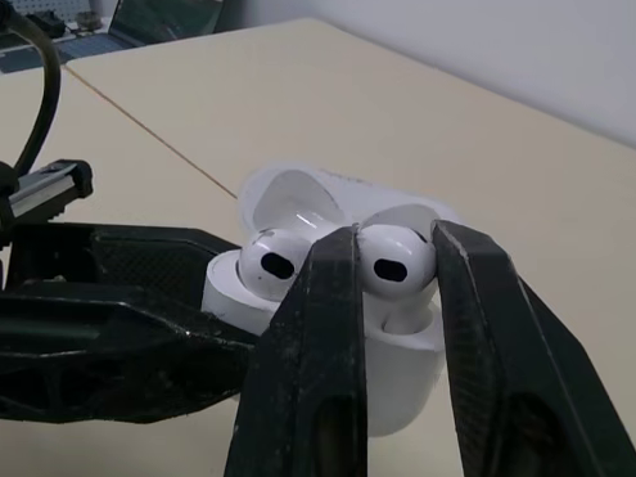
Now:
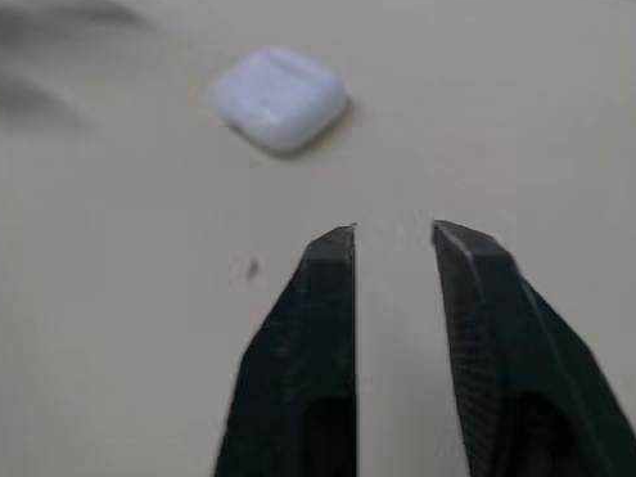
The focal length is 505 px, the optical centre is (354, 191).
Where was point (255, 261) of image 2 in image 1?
out of view
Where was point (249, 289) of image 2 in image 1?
out of view
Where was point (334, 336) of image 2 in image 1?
on the gripper
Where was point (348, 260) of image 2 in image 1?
on the gripper
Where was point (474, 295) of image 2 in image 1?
on the gripper
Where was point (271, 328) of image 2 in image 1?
on the gripper
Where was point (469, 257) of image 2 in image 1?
on the gripper
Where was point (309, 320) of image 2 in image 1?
on the gripper
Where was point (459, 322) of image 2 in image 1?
on the gripper
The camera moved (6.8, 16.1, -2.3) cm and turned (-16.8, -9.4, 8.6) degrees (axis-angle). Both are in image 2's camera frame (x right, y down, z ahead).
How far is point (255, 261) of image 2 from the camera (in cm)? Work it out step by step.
Same point in image 1: out of view, so can't triangulate
Depth ≈ 16.7 cm
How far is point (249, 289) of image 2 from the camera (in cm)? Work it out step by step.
Same point in image 1: out of view, so can't triangulate
Depth ≈ 14.9 cm
